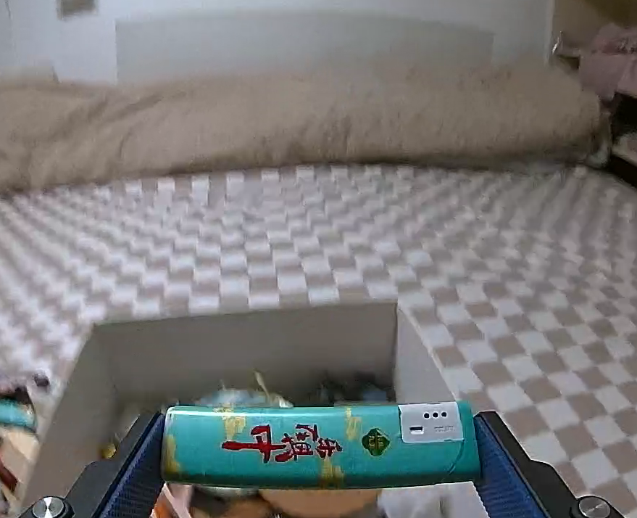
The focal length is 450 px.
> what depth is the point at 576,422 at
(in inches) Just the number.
15
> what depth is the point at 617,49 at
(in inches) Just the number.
39
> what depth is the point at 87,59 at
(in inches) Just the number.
45
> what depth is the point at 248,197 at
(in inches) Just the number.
36
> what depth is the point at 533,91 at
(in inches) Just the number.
42
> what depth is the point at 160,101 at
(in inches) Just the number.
42
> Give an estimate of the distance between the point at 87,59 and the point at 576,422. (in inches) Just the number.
57
